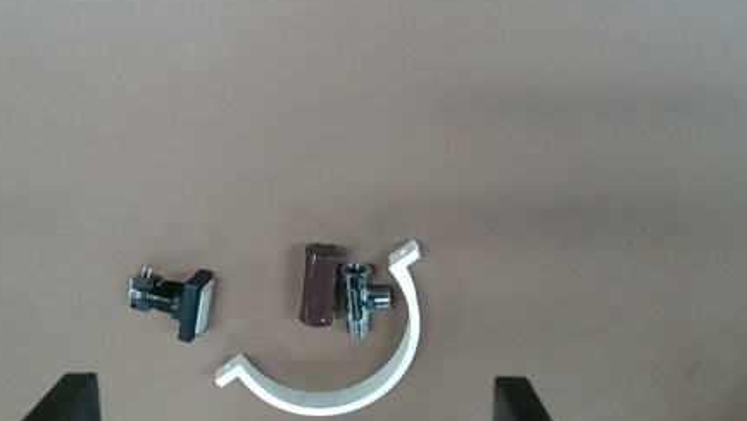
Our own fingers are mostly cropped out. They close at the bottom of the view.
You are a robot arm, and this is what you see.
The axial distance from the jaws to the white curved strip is 0.374m.
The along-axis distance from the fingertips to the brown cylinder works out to 0.351m.
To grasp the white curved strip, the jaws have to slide right.
